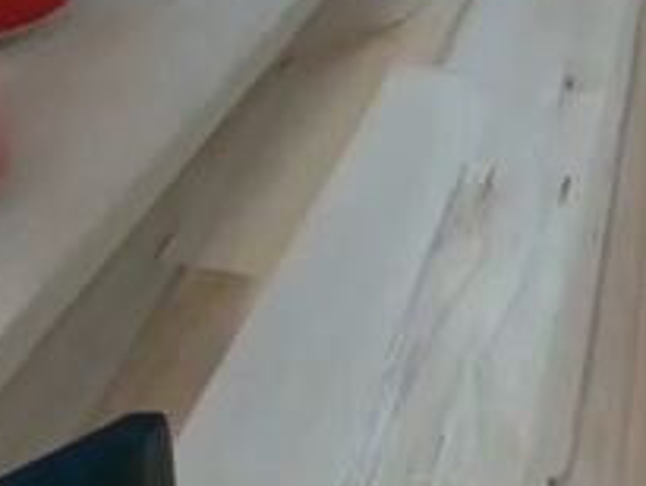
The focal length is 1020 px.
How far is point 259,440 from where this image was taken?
10.36 inches

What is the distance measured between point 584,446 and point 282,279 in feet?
0.355

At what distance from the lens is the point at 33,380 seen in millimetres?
286

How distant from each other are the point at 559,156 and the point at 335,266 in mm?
101

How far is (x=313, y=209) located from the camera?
345mm

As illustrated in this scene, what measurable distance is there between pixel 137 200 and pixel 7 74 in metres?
0.083

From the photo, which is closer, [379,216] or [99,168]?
[99,168]

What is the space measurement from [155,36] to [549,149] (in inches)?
5.67

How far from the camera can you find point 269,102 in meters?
0.407

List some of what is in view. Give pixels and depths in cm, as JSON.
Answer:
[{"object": "shelf", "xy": [149, 52], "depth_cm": 34.5}]

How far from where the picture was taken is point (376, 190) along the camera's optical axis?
35.2 cm

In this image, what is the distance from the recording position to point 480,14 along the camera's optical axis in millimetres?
466

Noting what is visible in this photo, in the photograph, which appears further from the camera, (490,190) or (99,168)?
(490,190)

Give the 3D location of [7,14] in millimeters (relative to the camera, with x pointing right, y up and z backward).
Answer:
(-103, 75, -354)

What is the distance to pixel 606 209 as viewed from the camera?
0.337 metres

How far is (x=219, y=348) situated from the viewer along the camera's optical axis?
0.293 metres

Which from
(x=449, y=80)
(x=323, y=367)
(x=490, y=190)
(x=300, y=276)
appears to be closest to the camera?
(x=323, y=367)

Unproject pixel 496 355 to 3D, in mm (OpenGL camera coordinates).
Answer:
(49, -32, -283)
